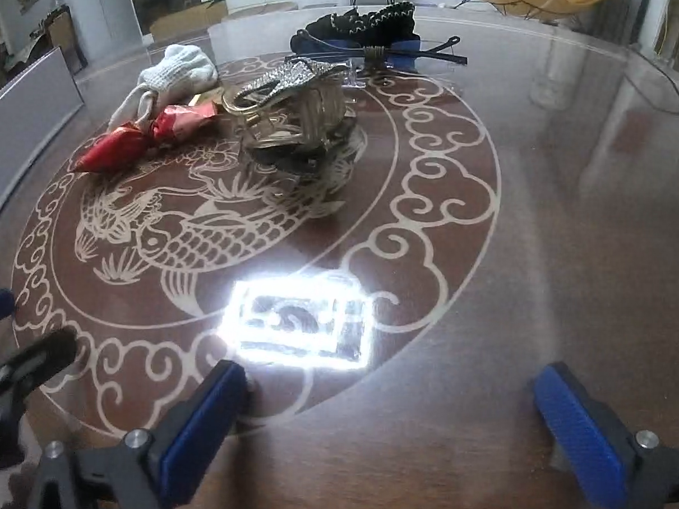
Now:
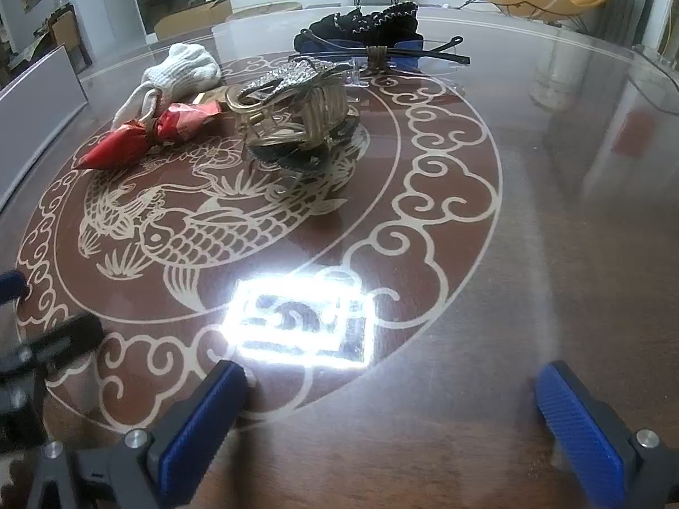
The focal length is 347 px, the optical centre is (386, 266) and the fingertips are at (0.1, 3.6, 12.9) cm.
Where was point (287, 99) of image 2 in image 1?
[284, 101]
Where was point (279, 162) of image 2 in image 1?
[276, 165]
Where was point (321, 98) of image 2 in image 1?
[318, 99]
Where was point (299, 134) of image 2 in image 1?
[296, 136]
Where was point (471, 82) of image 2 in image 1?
[469, 82]
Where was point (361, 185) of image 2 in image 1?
[359, 187]
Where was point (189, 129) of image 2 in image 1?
[185, 131]
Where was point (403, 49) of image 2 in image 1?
[400, 49]
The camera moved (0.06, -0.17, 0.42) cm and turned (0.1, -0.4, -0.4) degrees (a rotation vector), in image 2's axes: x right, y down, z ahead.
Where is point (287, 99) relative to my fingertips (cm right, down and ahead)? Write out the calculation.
Same point in image 1: (284, 101)
Lens distortion: too large to triangulate
Depth by eye: about 14.8 cm
Right of the camera: about -4.8 cm
Down from the camera: about -8.1 cm
From the fingertips = (right, down, depth) - fingertips = (-4.8, -8.1, 14.8) - (0.1, 3.6, 12.9) = (-4.9, -11.7, 1.9) cm
Is that point where the fingertips would close? no
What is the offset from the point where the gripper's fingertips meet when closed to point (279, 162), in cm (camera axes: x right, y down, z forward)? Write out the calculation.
Same point in image 1: (276, 165)
Lens distortion: small
Corrected for the turn = (276, 165) rotated by (-0.1, 0.4, 0.4) degrees = (279, 165)
Parallax in y = 165 - 162 = 3 px, too small to triangulate
Depth by eye: about 16.3 cm
Right of the camera: about -5.4 cm
Down from the camera: about -5.2 cm
From the fingertips = (right, down, depth) - fingertips = (-5.4, -5.2, 16.3) - (0.1, 3.6, 12.9) = (-5.5, -8.8, 3.4) cm
Is that point where the fingertips would close? no
